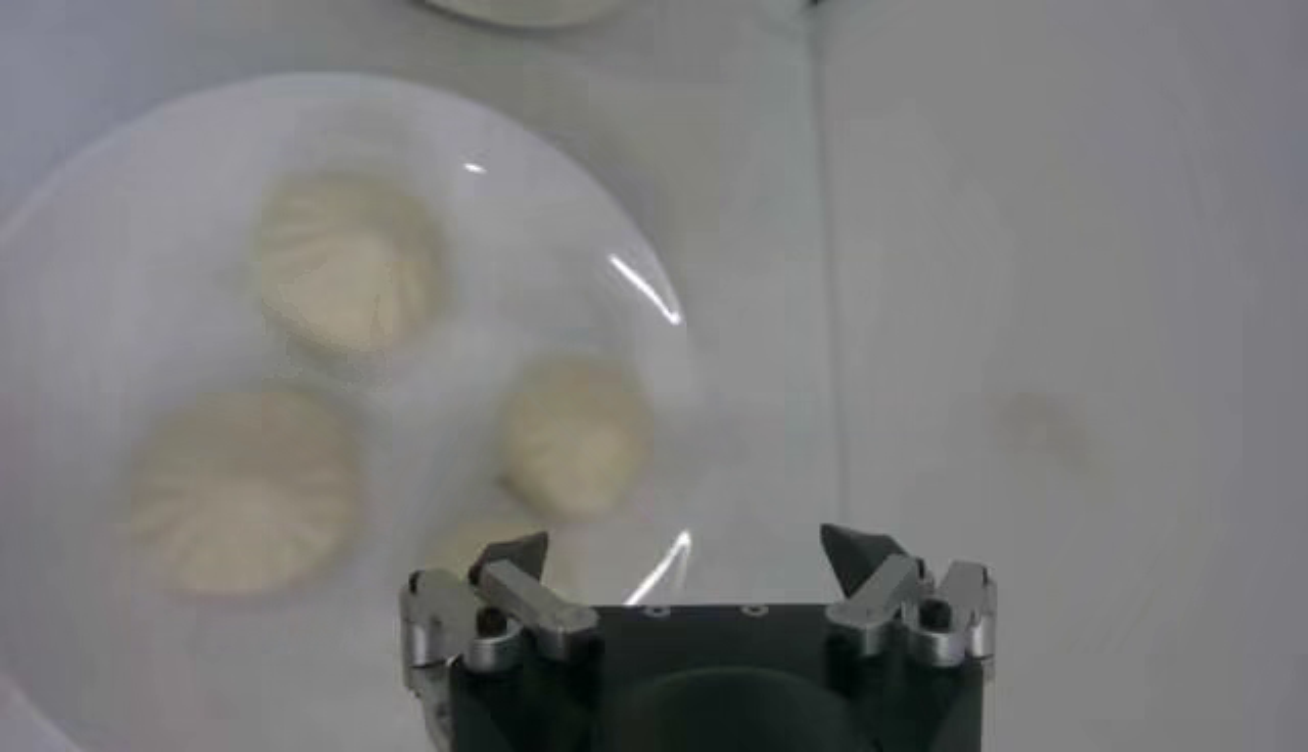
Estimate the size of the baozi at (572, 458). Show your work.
True span ≈ 8.7 cm
Edge pixels: (567, 519), (581, 356)
Apparent span = √((581 - 567)² + (519 - 356)²) = 164 px
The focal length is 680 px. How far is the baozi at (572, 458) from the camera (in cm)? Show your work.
Depth = focal length × true span / apparent span = 680 × 8.7 / 164 = 36.1 cm
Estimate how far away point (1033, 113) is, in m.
0.387
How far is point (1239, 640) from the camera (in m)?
0.303
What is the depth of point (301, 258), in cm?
29.1
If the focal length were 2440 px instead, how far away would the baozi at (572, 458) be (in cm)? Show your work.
Depth = focal length × true span / apparent span = 2440 × 8.7 / 164 = 129.4 cm
